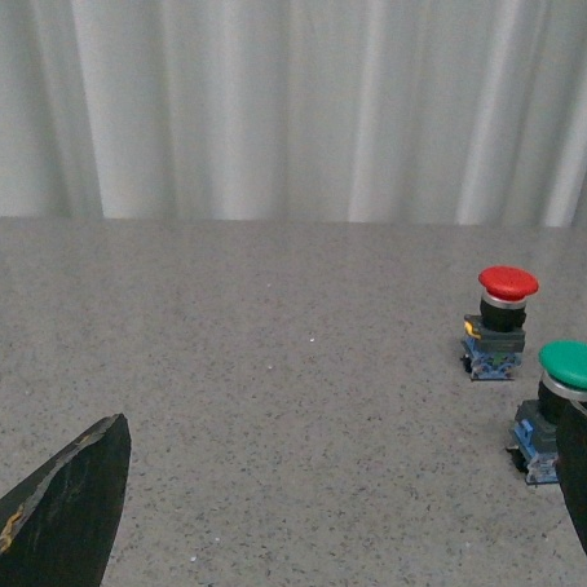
State the distance between the gripper fingertips and the red button seen at x=507, y=283. In mm, please. Answer: It measures 277 mm.
hmm, the green button seen at x=578, y=365... left of my hand or right? Answer: Right for the green button seen at x=578, y=365.
How much more must the gripper move forward for its fingers to be level with the green button seen at x=578, y=365? In mm, please. Answer: About 138 mm.
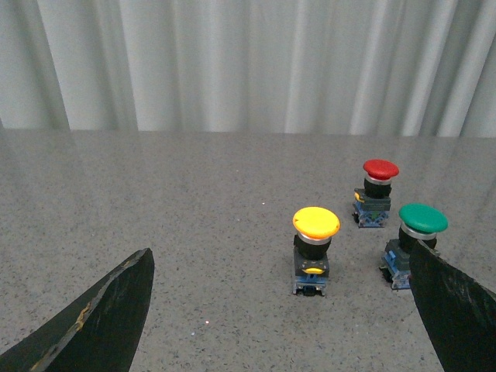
State the distance between the gripper fingertips and the red button seen at x=381, y=170. In mm, please. Answer: It measures 278 mm.
hmm, the yellow button seen at x=315, y=222... left of my hand or right? Answer: Right for the yellow button seen at x=315, y=222.
How much more must the gripper move forward for its fingers to be level with the green button seen at x=424, y=218? In mm, please. Answer: About 138 mm.
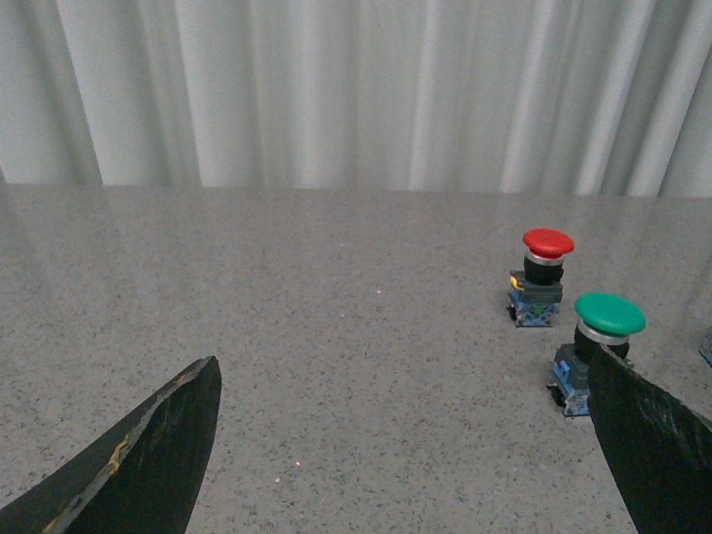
State the distance between the gripper fingertips and the green button seen at x=606, y=312. In mm, please. Answer: It measures 213 mm.
hmm, the red button seen at x=547, y=244... left of my hand or right? Answer: Right for the red button seen at x=547, y=244.
How much more must the gripper move forward for its fingers to be level with the red button seen at x=547, y=244? In mm, please. Answer: About 226 mm.
